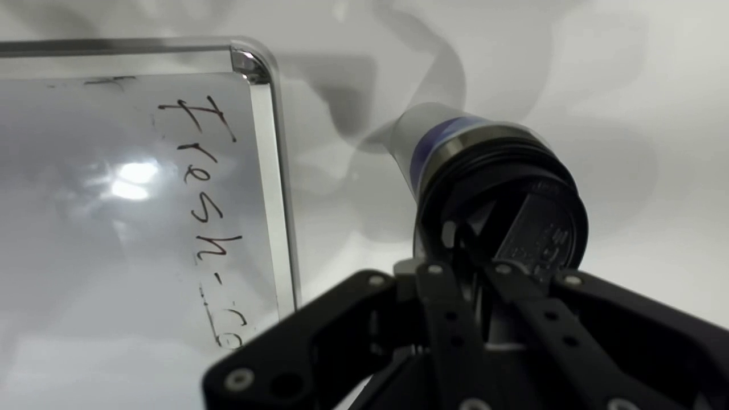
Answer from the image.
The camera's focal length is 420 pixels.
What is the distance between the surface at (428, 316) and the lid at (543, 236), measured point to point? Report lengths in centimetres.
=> 8.7
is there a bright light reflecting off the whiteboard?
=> yes, there is
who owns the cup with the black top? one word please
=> unknown
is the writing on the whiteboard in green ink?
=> no, it's dark
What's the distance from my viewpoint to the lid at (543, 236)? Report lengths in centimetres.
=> 16.4
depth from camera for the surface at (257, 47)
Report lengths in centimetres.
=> 23.5
